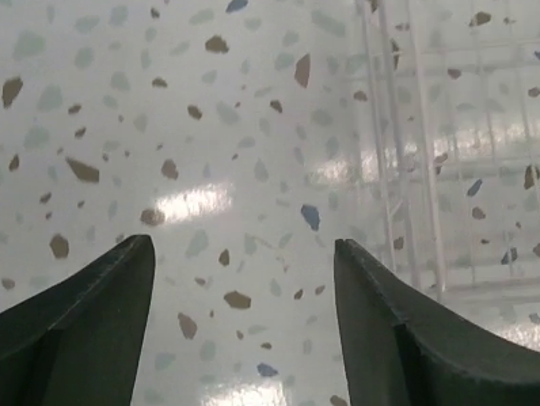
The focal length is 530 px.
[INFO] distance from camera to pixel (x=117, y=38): 17 inches
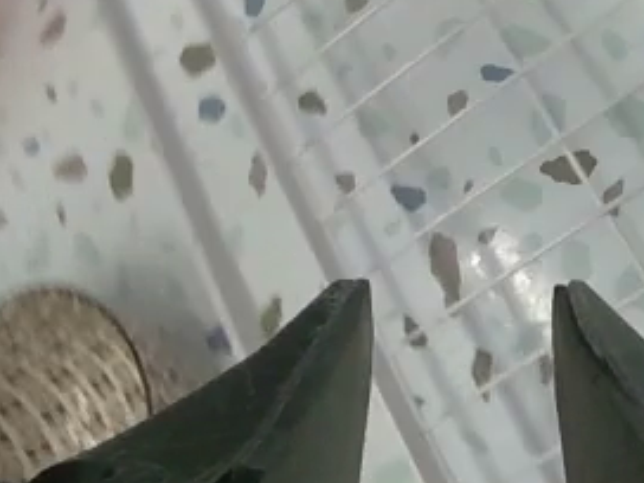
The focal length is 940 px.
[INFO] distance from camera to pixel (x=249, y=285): 16 inches
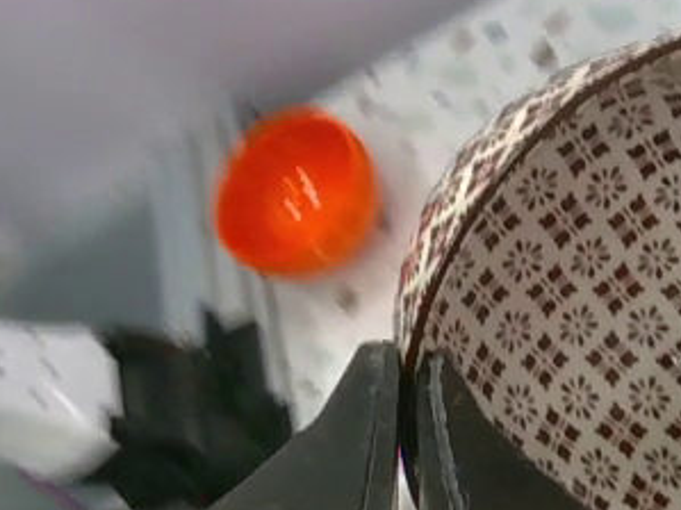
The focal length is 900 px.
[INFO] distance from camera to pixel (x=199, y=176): 28 inches
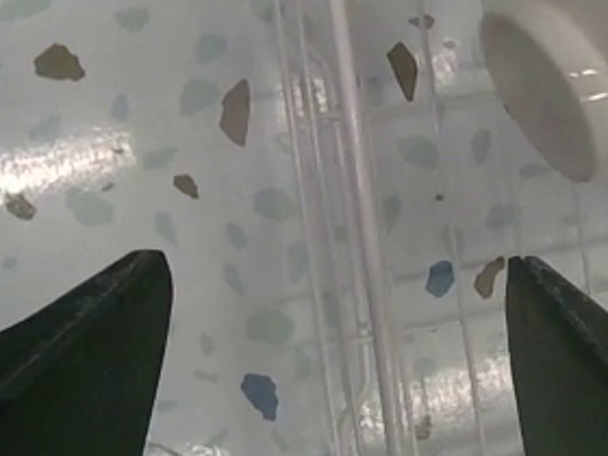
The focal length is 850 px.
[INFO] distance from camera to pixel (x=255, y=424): 14 inches
